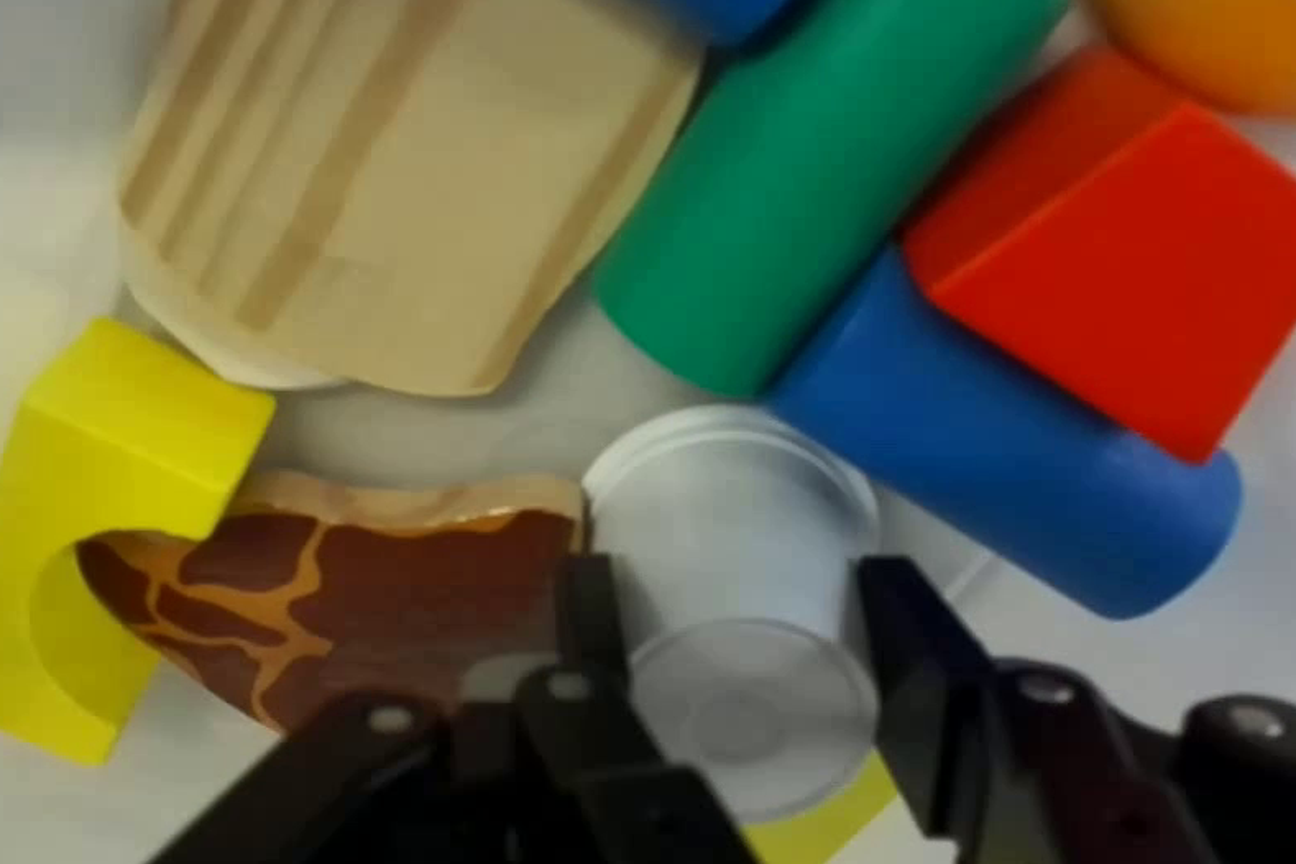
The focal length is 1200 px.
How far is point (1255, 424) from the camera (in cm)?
18.2
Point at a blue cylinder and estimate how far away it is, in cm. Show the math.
Position in the image: (1011, 426)
Opposite edges: (820, 326), (1212, 564)
Span in pixels = √((1212 - 820)² + (564 - 326)²) = 459 px
Actual span ≈ 6.2 cm
Depth = focal length · actual span / span in pixels = 1200 · 6.2 / 459 = 16.2 cm
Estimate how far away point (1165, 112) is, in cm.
12.9
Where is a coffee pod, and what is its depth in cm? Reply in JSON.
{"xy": [743, 707], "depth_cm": 15.4}
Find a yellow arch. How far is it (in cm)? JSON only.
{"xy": [58, 559], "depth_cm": 17.3}
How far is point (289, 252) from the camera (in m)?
0.166
